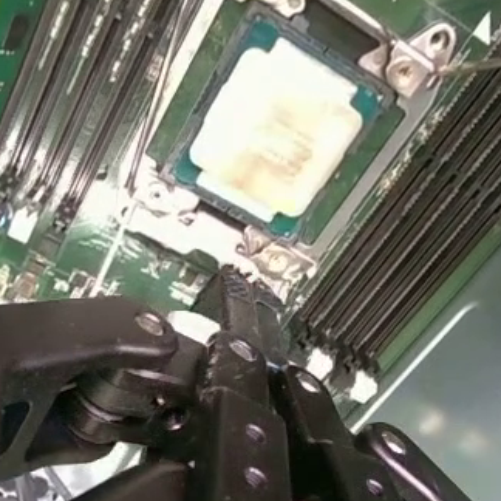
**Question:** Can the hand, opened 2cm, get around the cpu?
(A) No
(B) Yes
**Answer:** A

